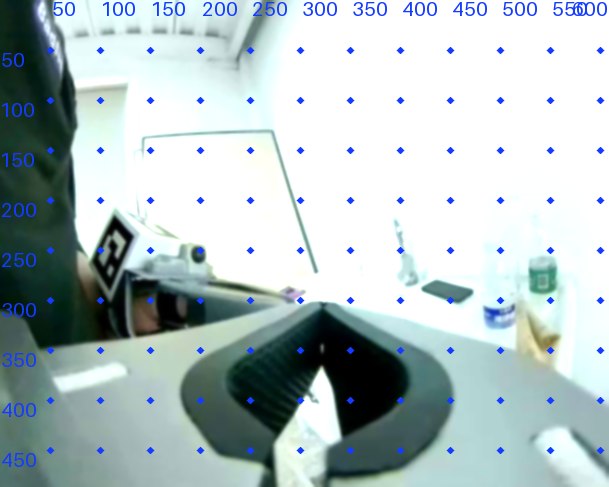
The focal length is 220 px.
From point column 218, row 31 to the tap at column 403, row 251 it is 8.3 feet.
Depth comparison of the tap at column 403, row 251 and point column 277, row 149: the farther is point column 277, row 149.
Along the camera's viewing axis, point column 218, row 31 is 5.0 feet out.
